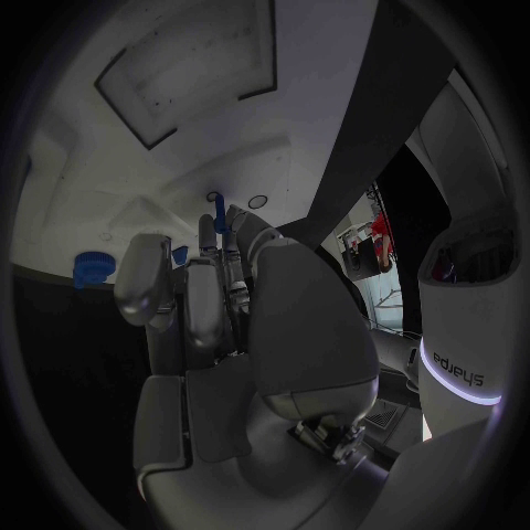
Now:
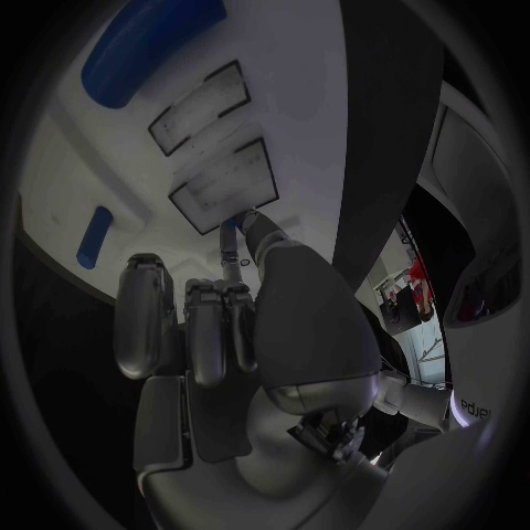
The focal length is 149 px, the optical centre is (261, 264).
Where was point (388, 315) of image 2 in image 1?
[349, 262]
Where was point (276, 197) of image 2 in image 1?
[270, 89]
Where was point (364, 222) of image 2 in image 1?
[353, 162]
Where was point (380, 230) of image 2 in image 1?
[364, 175]
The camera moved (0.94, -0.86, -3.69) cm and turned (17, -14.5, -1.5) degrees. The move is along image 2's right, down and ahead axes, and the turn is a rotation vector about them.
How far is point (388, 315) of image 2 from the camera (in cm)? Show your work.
In image 1: (349, 262)
Lens distortion: too large to triangulate
Depth ≈ 127.2 cm
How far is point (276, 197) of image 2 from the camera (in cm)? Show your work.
In image 1: (270, 89)
Lens distortion: too large to triangulate
Depth ≈ 10.0 cm
